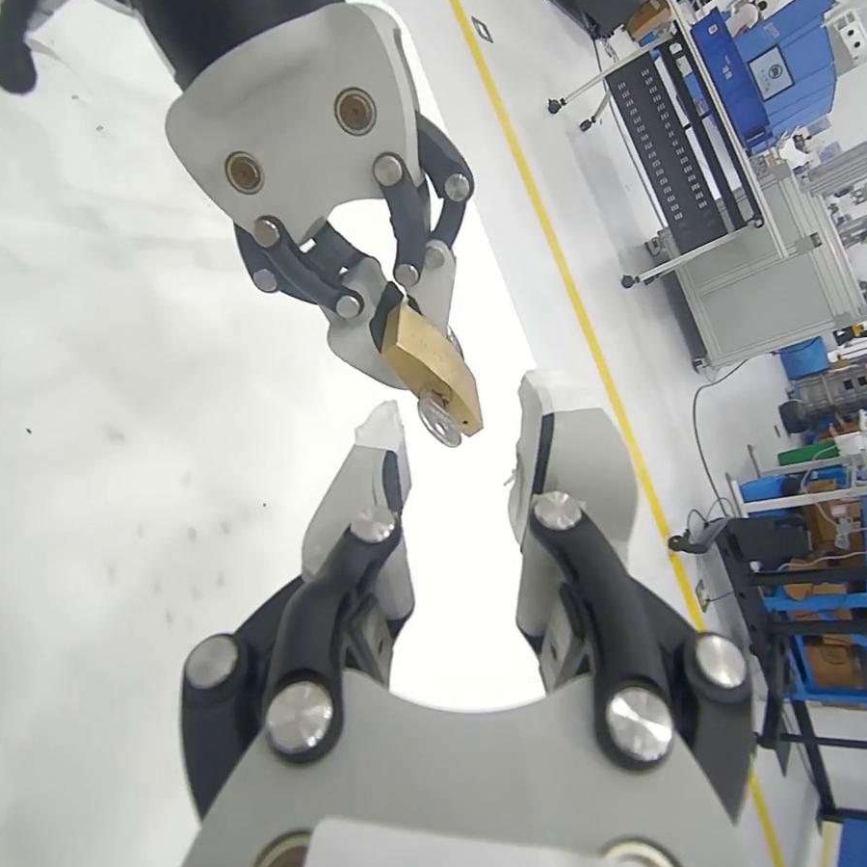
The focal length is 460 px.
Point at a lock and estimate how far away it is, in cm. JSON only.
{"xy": [429, 359], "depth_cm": 16.0}
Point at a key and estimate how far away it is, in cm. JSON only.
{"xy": [439, 421], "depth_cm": 17.8}
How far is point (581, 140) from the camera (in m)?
2.97
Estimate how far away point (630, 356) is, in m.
2.47
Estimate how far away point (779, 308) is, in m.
2.77
